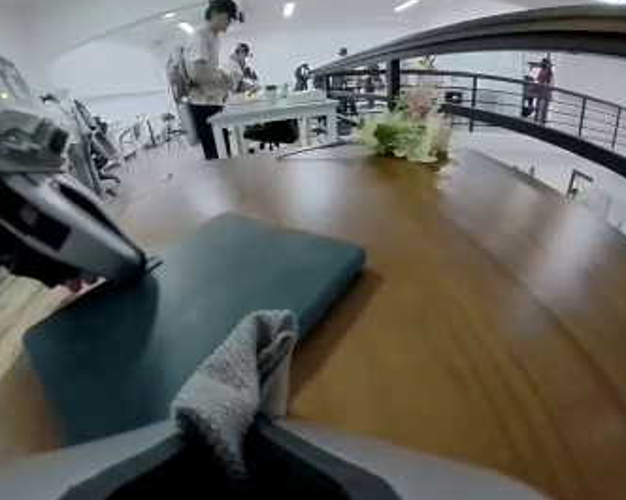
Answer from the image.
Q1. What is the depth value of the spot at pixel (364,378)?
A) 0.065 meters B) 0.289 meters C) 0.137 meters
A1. C)

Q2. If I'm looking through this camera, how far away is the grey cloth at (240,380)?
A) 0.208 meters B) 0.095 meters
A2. B)

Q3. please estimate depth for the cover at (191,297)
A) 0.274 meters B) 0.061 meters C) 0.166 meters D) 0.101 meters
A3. C)

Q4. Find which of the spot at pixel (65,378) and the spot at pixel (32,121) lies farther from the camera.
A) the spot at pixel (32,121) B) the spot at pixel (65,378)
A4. A)

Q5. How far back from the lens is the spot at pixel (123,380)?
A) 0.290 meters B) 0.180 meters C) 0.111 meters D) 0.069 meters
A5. C)

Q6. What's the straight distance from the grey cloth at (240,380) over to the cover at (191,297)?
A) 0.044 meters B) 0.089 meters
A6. B)

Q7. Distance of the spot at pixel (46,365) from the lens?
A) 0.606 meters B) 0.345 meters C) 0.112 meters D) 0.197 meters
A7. C)

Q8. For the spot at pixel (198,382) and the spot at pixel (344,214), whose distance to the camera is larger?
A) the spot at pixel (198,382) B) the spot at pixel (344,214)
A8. B)

